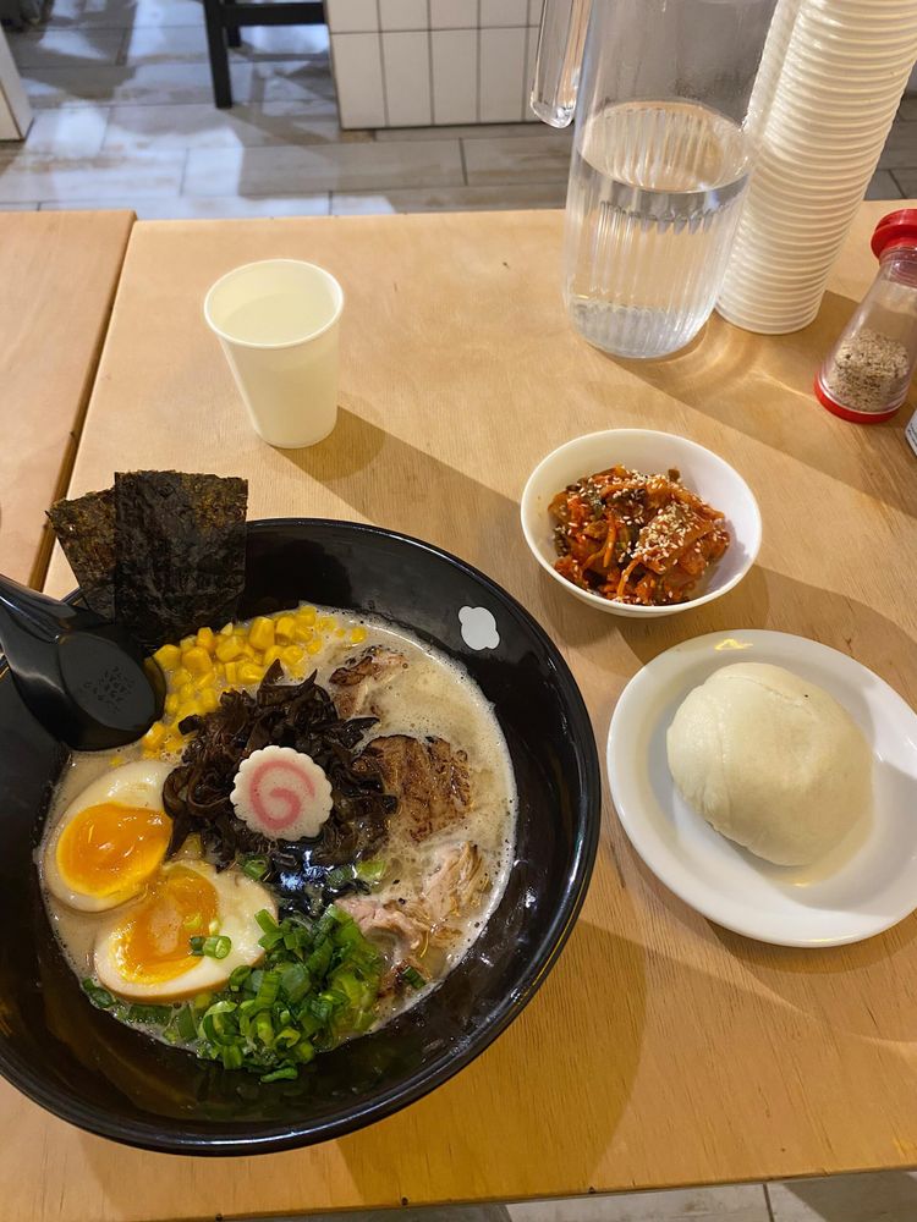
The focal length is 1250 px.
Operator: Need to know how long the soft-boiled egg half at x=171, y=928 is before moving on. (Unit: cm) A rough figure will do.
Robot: 7cm
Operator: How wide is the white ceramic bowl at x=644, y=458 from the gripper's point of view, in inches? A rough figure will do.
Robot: 4in
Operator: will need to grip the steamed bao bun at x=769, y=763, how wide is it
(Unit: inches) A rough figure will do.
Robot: 3in
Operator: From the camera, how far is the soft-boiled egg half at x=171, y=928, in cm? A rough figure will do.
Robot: 44cm
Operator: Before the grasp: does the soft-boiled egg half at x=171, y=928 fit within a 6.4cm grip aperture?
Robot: yes
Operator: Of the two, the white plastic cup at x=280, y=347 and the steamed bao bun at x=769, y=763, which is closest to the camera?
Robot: the steamed bao bun
